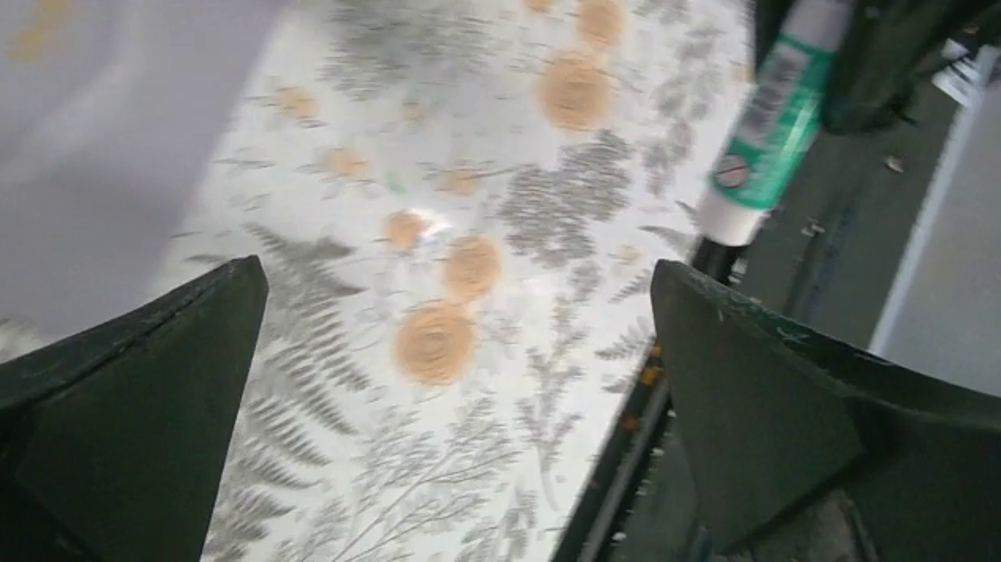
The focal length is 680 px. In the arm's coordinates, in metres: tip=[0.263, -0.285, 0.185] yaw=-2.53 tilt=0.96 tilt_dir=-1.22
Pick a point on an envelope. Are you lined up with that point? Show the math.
Envelope: at (14, 207)
Spot straight below the gripper: (326, 244)
Offset right in the picture: about -0.124 m
Offset up in the picture: about 0.016 m
Picture right, in the arm's axes = (cos(yaw), sin(yaw)) = (cos(-2.53), sin(-2.53)) = (-0.819, -0.574)
Picture up, in the arm's axes = (-sin(yaw), cos(yaw)) = (0.574, -0.819)
Move = offset right * picture right + offset up * picture up = -0.124 * (-0.819, -0.574) + 0.016 * (0.574, -0.819) = (0.111, 0.058) m
New position = tip + move = (0.263, -0.285) + (0.111, 0.058) = (0.374, -0.227) m
Distance to move = sqrt(0.111^2 + 0.058^2) = 0.125 m
Lined up (within 0.02 m)? 0.125 >= 0.02, so no
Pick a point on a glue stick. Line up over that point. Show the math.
Glue stick: at (772, 131)
Spot straight below the gripper: (326, 244)
Offset right in the picture: about 0.090 m
Offset up in the picture: about 0.037 m
Picture right, in the arm's axes = (cos(yaw), sin(yaw)) = (cos(-2.53), sin(-2.53)) = (-0.819, -0.574)
Picture up, in the arm's axes = (-sin(yaw), cos(yaw)) = (0.574, -0.819)
Move = offset right * picture right + offset up * picture up = 0.090 * (-0.819, -0.574) + 0.037 * (0.574, -0.819) = (-0.052, -0.082) m
New position = tip + move = (0.263, -0.285) + (-0.052, -0.082) = (0.211, -0.367) m
Distance to move = sqrt((-0.052)^2 + (-0.082)^2) = 0.097 m
Already lined up (within 0.02 m)? 0.097 >= 0.02, so no
